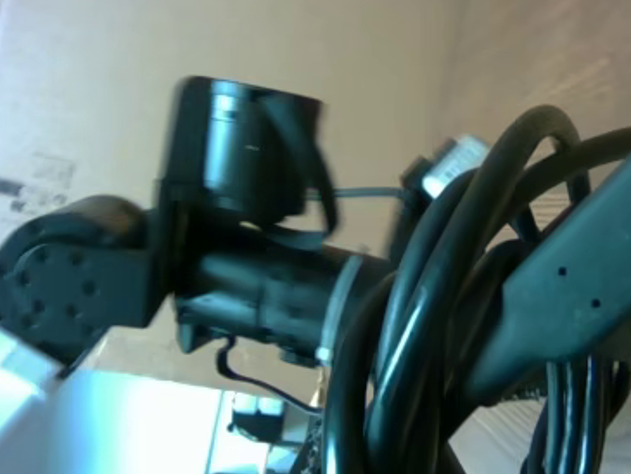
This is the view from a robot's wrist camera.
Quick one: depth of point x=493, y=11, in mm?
Close to 778 mm.

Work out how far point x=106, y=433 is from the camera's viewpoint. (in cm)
About 357.6 cm from the camera.

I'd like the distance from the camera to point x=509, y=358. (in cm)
8.5 cm or so.

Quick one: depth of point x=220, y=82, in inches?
It's about 10.3 in away.

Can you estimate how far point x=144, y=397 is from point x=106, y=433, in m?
Somewhere around 0.303 m.

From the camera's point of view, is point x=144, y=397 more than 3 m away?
Yes.

